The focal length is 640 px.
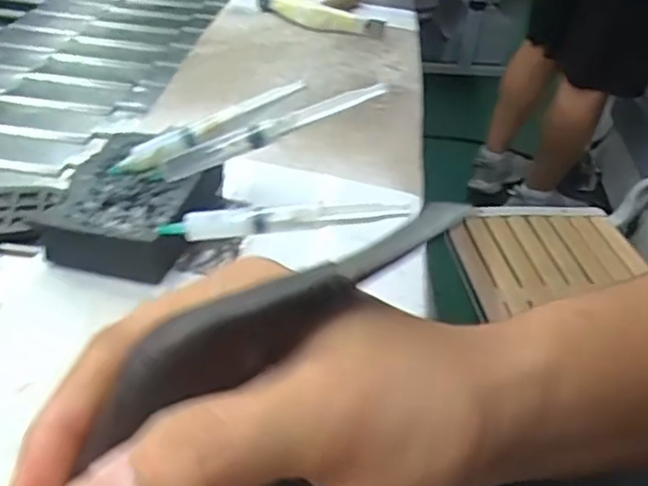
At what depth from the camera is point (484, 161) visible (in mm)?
1876

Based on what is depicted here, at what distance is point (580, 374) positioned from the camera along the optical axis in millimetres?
200

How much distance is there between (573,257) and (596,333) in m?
0.78

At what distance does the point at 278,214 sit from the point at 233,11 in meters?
0.54

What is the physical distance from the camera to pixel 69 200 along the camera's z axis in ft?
1.32

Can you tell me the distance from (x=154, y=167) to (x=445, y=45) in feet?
7.85

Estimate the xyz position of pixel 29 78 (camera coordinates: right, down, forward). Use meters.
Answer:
(-0.348, -0.194, 0.753)

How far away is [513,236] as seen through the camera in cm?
96.7

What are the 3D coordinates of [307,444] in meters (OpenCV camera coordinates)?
(-0.004, 0.047, 0.149)

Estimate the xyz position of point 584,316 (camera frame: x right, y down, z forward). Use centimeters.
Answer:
(9.0, 2.5, 21.9)

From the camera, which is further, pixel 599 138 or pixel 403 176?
pixel 599 138

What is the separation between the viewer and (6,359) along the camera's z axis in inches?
13.74

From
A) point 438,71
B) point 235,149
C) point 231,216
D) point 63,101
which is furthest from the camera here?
point 438,71

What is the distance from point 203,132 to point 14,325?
6.66 inches

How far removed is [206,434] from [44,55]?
79.7 cm

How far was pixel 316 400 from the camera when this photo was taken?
0.15 metres

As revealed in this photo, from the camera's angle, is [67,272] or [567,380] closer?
[567,380]

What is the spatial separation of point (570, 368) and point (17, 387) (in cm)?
26.9

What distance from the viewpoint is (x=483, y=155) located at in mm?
1874

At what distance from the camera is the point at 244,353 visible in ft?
0.54

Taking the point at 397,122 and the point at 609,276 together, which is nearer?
the point at 397,122

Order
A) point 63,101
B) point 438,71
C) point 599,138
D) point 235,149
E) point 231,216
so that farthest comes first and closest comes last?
point 438,71 > point 599,138 > point 63,101 > point 235,149 > point 231,216

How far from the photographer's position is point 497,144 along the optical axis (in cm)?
186.9
